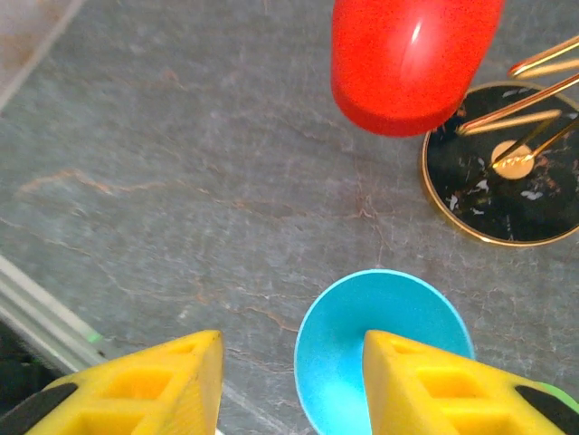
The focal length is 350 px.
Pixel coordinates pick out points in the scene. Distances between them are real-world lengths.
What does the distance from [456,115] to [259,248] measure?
22.6 centimetres

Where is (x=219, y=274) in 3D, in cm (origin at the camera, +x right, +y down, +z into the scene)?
(-7.3, 5.9, 35.0)

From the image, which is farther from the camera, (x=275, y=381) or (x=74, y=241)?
(x=74, y=241)

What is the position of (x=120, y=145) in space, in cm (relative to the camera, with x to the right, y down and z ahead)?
(-19.5, -7.8, 39.7)

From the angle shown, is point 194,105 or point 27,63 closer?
point 194,105

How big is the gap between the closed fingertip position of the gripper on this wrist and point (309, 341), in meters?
0.086

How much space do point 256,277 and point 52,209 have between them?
0.813 feet

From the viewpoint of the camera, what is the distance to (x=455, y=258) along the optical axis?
1.057 ft

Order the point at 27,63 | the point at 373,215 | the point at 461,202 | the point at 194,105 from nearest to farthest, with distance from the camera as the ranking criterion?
the point at 461,202 → the point at 373,215 → the point at 194,105 → the point at 27,63

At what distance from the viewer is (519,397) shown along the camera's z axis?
0.060 meters

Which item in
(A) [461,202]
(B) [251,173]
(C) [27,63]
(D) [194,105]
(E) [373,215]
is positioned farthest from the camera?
(C) [27,63]

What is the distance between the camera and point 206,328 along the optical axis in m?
0.340

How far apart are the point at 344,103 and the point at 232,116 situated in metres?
0.212

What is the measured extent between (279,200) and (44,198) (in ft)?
0.883

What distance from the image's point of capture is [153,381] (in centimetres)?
7.1

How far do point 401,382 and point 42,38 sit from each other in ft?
1.935

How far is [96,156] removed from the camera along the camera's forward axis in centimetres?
39.8

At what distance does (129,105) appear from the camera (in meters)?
0.406

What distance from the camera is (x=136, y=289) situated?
358mm

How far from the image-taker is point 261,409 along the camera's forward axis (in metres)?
0.318

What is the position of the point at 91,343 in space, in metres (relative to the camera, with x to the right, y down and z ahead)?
(-0.203, 0.129, 0.354)

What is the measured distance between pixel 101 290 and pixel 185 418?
35.1 centimetres

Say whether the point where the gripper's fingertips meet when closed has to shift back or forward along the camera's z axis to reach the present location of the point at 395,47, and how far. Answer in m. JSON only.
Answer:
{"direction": "forward", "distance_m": 0.060}

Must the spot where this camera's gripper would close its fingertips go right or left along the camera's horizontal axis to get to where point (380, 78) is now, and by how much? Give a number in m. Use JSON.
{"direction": "right", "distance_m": 0.041}

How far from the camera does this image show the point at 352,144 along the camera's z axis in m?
0.359

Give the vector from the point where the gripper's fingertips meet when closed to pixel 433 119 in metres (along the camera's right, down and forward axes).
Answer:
(0.077, -0.088, 0.102)
